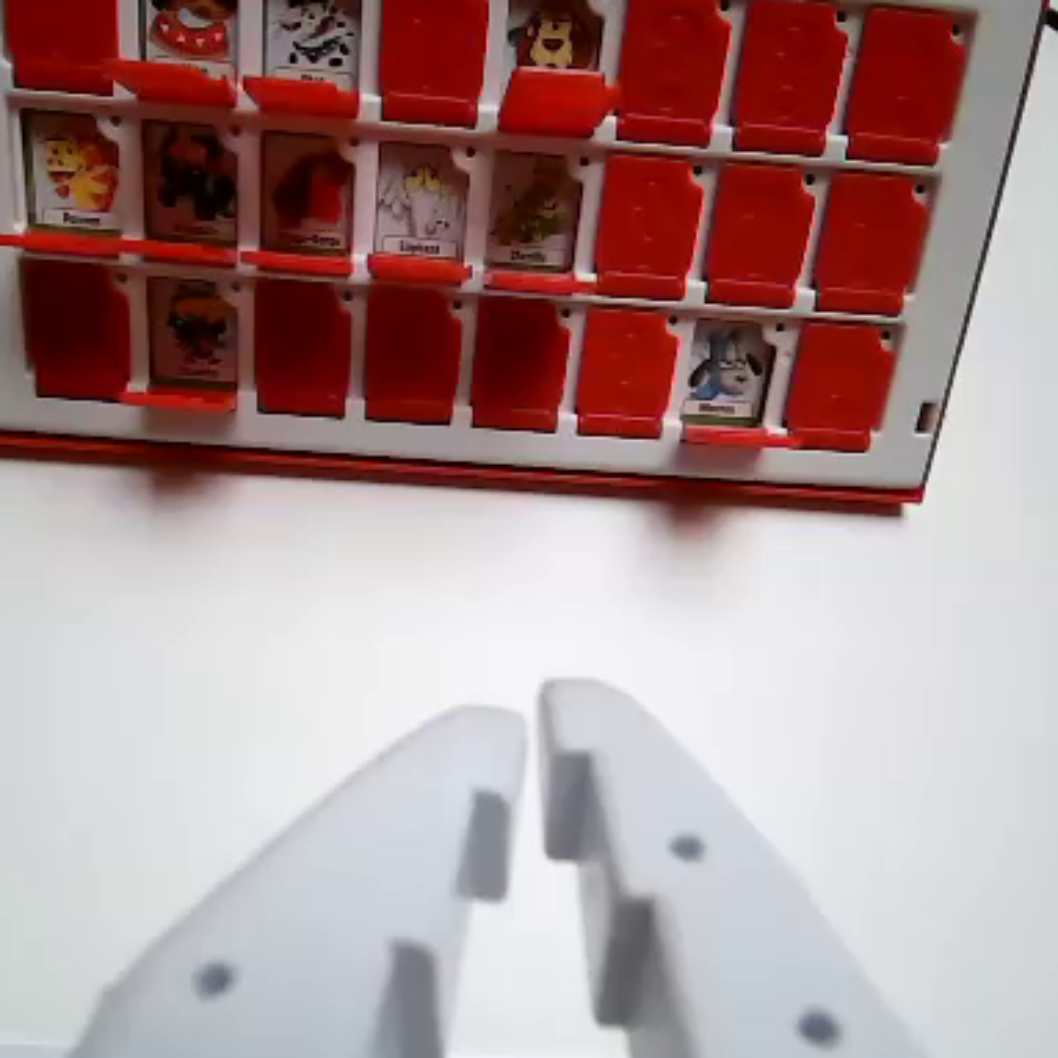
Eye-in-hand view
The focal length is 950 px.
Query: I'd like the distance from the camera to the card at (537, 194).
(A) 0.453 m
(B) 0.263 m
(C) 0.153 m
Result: B
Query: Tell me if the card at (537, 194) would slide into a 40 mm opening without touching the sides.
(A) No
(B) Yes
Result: B
